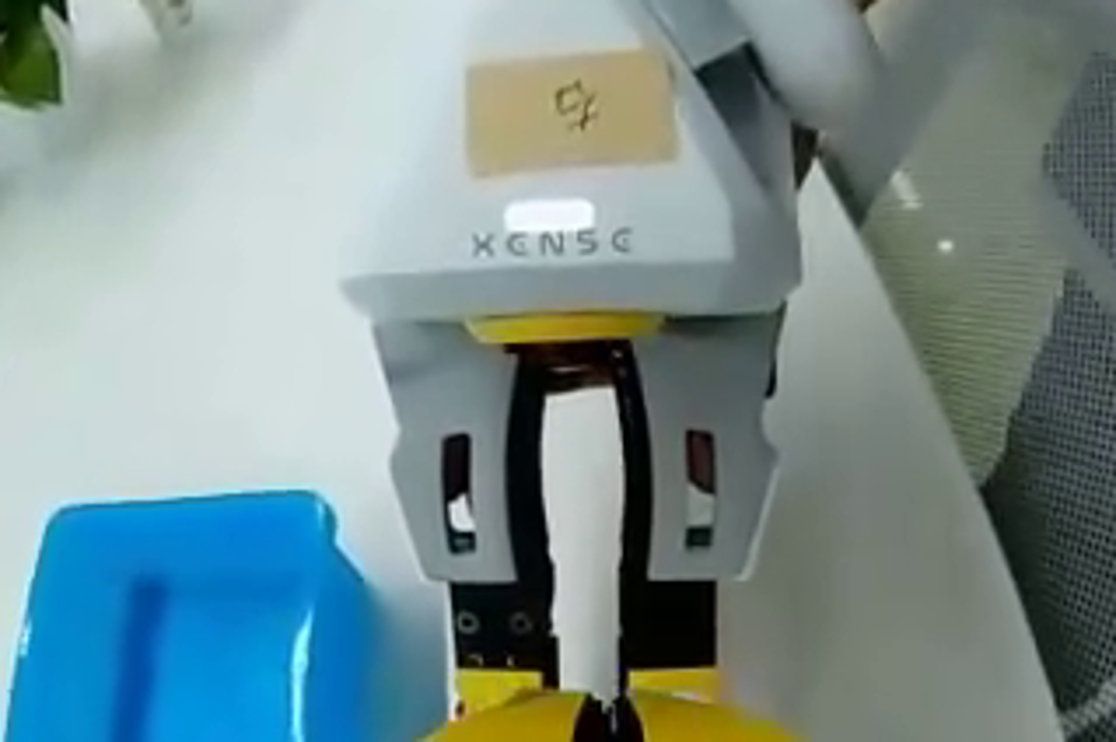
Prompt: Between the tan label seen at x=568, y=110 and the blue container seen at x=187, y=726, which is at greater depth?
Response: the blue container

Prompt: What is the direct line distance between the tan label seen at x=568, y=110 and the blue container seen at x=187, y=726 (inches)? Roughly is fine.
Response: about 10 inches

